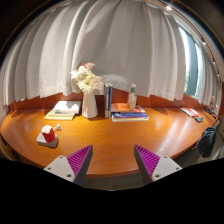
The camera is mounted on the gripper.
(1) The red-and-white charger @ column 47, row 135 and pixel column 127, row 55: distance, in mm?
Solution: I'd say 810 millimetres.
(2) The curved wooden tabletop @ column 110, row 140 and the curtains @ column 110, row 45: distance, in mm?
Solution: I'd say 696 millimetres.
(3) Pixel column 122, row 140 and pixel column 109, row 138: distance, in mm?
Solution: I'd say 73 millimetres.
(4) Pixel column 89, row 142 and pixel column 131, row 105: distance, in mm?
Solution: I'd say 422 millimetres.
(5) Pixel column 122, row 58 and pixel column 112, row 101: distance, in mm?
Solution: I'd say 402 millimetres.
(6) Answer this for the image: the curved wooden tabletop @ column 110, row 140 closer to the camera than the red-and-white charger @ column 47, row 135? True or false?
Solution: False
